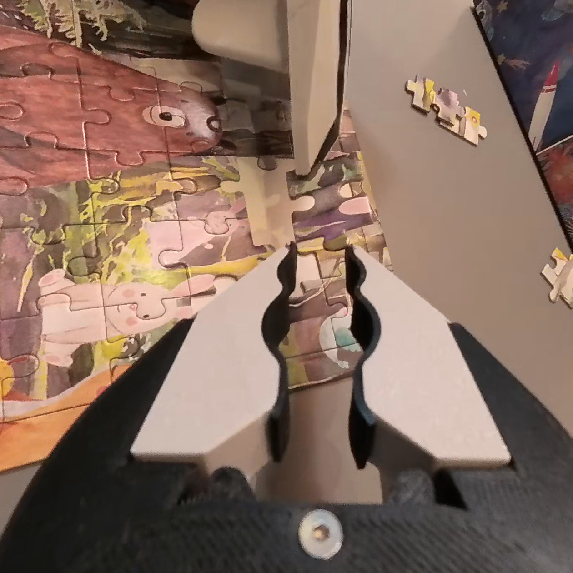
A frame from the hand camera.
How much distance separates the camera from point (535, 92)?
26.3 centimeters

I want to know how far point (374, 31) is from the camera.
24.8 centimeters

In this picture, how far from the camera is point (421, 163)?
22.8 centimeters

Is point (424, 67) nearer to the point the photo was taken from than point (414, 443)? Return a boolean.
False

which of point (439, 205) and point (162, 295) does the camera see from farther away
Point (439, 205)

